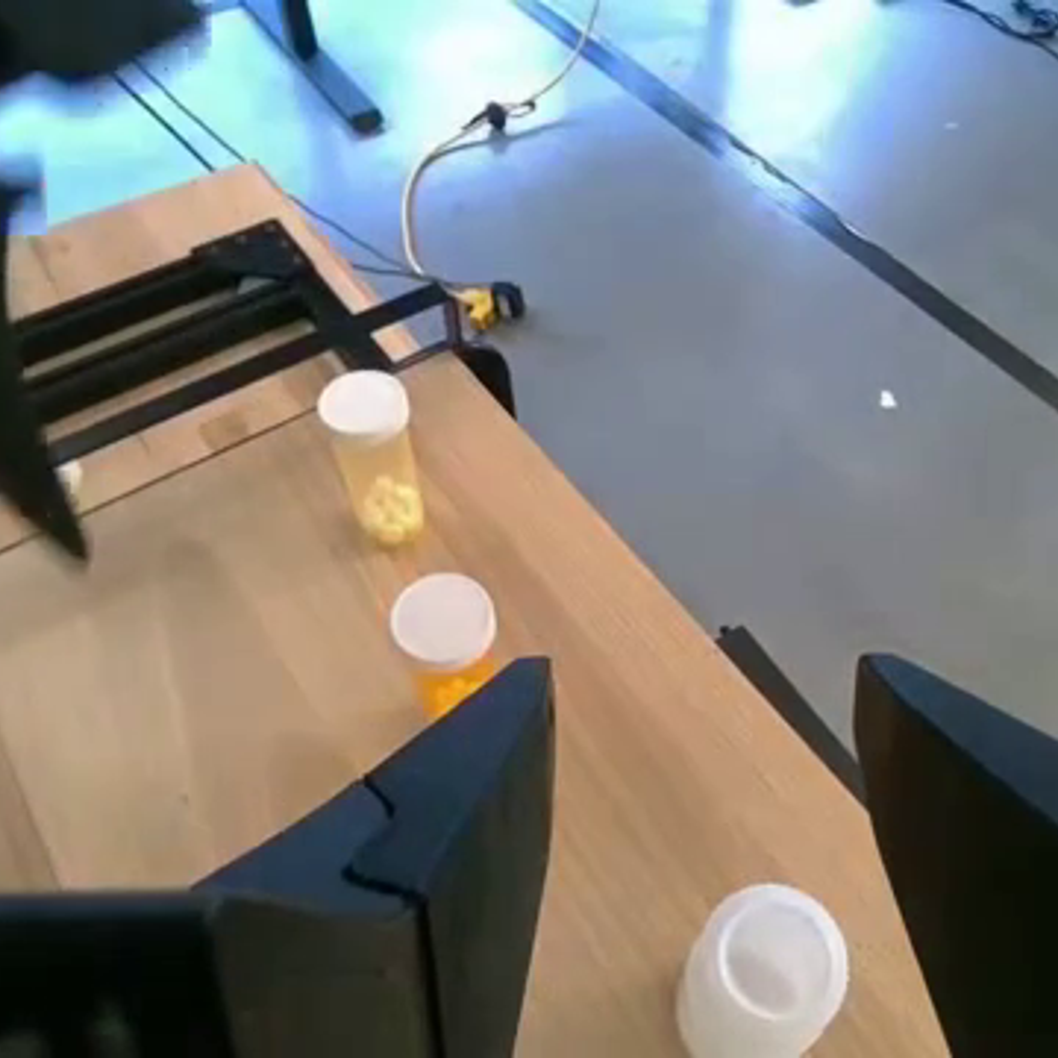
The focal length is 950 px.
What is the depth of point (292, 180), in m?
2.170
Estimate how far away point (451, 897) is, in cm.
6.5
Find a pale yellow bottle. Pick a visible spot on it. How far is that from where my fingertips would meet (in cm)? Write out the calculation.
Where the fingertips would meet: at (721, 690), depth ≈ 10.9 cm
Pale yellow bottle: at (365, 398), depth ≈ 29.0 cm
Forward = object depth - fingertip depth = 29.0 - 10.9 = 18.1 cm
Right of the fingertips ≈ -9.1 cm
Down from the fingertips ≈ -5.9 cm
Distance = √(forward² + right² + down²) = √(18.1² + (-9.1)² + (-5.9)²) = 21.1 cm
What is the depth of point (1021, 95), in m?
2.545
